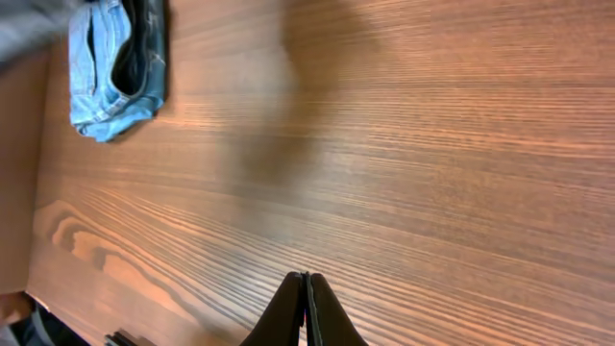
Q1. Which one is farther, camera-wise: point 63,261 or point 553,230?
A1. Of point 63,261 and point 553,230, the more distant from the viewpoint is point 63,261.

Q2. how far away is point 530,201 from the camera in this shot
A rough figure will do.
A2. Point 530,201 sits 239 mm from the camera.

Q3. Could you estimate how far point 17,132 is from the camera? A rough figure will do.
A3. The camera sees point 17,132 at a depth of 685 mm.

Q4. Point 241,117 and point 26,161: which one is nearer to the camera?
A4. Of point 241,117 and point 26,161, nearest the camera position is point 241,117.

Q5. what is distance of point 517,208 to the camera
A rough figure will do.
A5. From the lens, point 517,208 is about 244 mm away.

